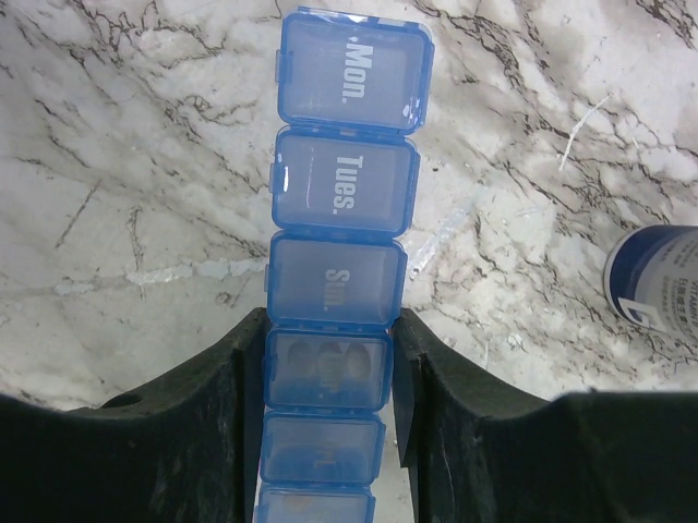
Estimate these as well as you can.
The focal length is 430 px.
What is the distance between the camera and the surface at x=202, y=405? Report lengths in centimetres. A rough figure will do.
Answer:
7
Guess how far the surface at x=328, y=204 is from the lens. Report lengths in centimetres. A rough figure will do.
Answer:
12
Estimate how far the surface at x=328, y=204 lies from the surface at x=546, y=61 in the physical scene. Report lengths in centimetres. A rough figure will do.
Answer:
14
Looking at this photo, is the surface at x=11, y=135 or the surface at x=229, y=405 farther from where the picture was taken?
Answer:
surface at x=11, y=135
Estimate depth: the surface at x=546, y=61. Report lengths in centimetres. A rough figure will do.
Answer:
19
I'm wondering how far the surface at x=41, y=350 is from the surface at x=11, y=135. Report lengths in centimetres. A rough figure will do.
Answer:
8
